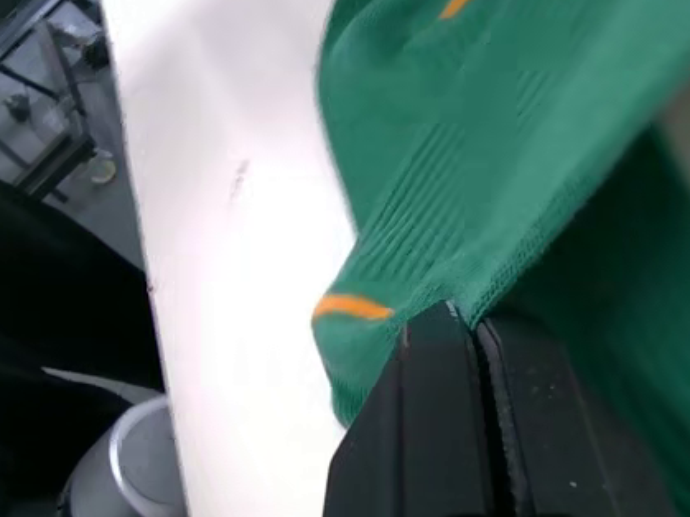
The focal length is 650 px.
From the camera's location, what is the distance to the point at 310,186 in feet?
0.66

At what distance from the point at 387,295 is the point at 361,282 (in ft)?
0.04

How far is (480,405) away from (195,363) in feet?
0.47

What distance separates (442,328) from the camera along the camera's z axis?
7.8 cm

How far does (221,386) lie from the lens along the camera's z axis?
0.612 ft

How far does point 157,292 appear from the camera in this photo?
22.0 centimetres

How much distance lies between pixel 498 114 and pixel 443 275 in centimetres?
4.8

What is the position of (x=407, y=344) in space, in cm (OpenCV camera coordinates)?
(0.7, 1.0, 7.5)

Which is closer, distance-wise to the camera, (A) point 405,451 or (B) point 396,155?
(A) point 405,451

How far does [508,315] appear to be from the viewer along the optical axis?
0.08 meters

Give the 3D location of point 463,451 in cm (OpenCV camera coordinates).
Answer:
(1.2, 1.9, 6.2)

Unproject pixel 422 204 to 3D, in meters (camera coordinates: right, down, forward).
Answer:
(0.018, -0.012, 0.144)

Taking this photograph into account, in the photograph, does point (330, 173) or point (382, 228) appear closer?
point (382, 228)

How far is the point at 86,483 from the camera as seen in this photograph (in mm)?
340

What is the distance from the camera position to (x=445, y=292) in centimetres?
11.3

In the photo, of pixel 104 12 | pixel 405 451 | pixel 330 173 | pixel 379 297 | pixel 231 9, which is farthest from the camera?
pixel 104 12

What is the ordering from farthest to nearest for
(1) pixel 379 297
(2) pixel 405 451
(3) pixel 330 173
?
(3) pixel 330 173 → (1) pixel 379 297 → (2) pixel 405 451

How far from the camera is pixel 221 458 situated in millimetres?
175

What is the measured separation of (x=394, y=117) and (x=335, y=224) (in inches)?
1.45

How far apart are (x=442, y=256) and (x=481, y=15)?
0.268 ft

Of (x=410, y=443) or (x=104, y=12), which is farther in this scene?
(x=104, y=12)

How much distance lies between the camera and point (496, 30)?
6.43 inches

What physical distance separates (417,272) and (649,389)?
0.164ft
